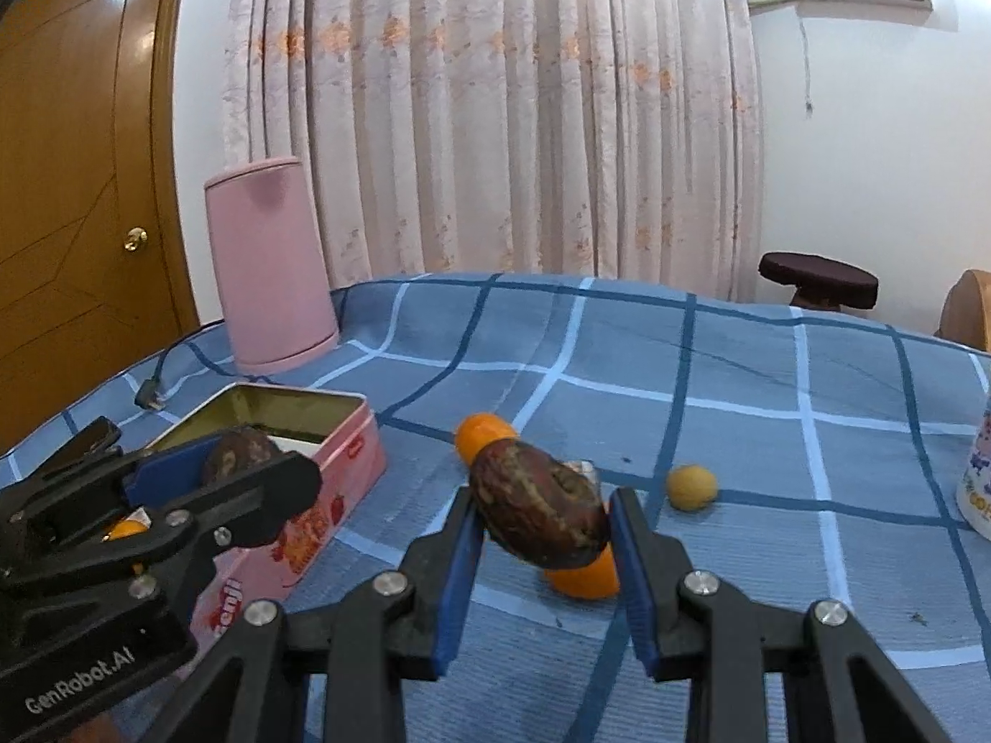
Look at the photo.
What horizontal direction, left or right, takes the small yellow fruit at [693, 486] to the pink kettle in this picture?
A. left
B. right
A
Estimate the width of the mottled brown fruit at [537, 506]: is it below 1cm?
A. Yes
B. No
B
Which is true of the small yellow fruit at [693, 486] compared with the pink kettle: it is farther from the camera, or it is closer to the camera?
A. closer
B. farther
A
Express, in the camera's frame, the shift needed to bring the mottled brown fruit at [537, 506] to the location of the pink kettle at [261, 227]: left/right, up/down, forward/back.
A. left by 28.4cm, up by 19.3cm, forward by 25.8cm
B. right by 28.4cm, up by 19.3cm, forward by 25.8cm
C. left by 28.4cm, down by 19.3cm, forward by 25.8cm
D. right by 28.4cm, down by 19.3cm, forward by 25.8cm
A
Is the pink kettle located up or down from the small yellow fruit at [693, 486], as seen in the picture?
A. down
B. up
B
